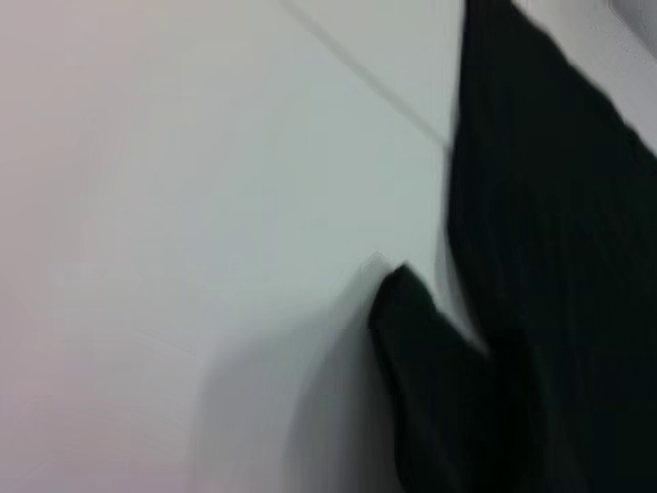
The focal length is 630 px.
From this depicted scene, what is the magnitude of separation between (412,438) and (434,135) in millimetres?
201

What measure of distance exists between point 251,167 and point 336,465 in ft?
0.40

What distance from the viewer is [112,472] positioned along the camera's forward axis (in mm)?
173

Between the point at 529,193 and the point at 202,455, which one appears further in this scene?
the point at 529,193

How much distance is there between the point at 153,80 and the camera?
0.25 metres

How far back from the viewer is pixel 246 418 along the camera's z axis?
20.9 centimetres

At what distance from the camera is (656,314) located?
0.48 m

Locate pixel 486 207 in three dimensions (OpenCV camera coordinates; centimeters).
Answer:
(9.5, -2.3, 38.1)

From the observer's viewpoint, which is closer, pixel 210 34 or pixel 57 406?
pixel 57 406

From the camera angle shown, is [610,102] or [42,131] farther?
[610,102]

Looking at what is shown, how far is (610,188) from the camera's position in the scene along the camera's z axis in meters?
0.53

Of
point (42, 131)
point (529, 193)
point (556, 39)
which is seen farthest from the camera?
point (556, 39)

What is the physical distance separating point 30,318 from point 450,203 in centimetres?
24.3

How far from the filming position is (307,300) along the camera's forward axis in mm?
251

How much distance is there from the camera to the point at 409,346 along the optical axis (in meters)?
0.27

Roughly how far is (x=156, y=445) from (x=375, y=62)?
0.26 metres

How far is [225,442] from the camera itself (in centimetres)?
20.0

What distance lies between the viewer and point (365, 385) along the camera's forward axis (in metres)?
0.25

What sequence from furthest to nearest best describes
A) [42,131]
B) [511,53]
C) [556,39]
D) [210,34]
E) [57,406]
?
[556,39], [511,53], [210,34], [42,131], [57,406]

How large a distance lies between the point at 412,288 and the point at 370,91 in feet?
0.41

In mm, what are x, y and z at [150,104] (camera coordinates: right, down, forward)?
(-68, -54, 240)

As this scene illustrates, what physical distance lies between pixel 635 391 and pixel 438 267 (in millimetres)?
178

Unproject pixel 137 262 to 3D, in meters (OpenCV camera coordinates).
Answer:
(-0.063, 0.005, 0.206)
